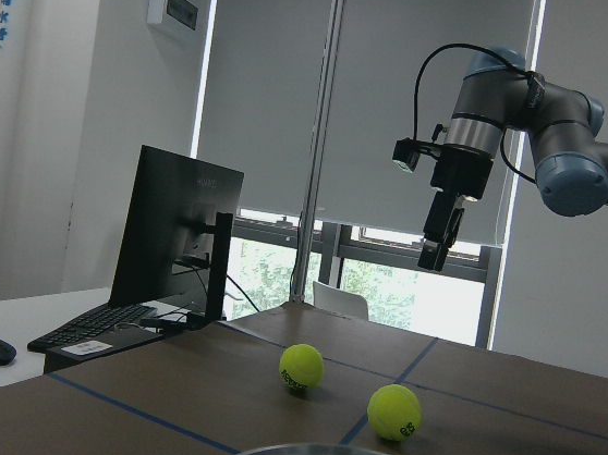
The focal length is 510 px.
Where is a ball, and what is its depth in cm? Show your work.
Location: (394, 410)
Edges: (367, 412), (421, 412)
Span in the image = 421 - 367 = 54 px
Real span ≈ 6.7 cm
Depth = focal length · real span / span in the image = 510 · 6.7 / 54 = 63.3 cm
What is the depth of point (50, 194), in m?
2.147
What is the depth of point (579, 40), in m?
2.077
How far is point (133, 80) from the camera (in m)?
2.317
